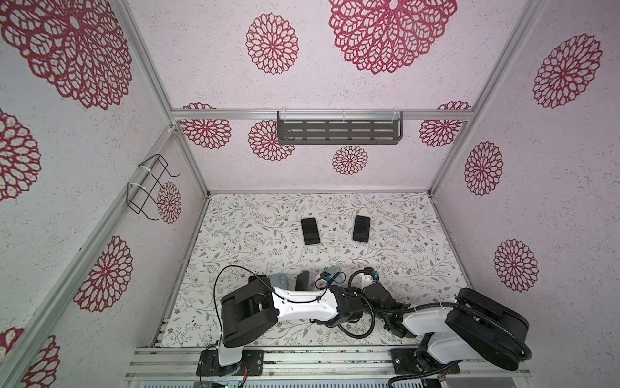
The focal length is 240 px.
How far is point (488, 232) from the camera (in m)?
0.920
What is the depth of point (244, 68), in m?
0.827
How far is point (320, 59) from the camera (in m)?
0.809
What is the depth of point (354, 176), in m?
1.230
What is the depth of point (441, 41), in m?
0.772
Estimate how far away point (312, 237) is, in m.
1.061
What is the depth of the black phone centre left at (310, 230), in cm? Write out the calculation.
Physical size ≈ 12.9 cm
Edges: (308, 217), (312, 244)
Size in the image = √((312 − 308)² + (244 − 217)²) = 27 px
Distance from the camera = focal length × physical size ÷ size in the image = 240 × 12.9 ÷ 27 = 114.7 cm
